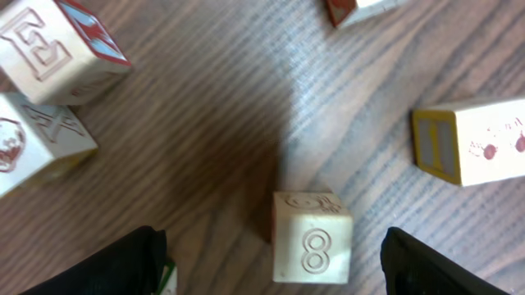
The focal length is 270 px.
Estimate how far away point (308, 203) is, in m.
0.12
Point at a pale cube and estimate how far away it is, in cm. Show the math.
Pixel: (312, 230)
Edges: (273, 237), (351, 239)
Span in the image = √((351 - 273)² + (239 - 237)²) = 78 px
Actual span ≈ 3.1 cm
Depth = focal length · actual span / span in the image = 270 · 3.1 / 78 = 10.7 cm
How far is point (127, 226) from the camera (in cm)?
13.6
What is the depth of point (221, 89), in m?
0.12
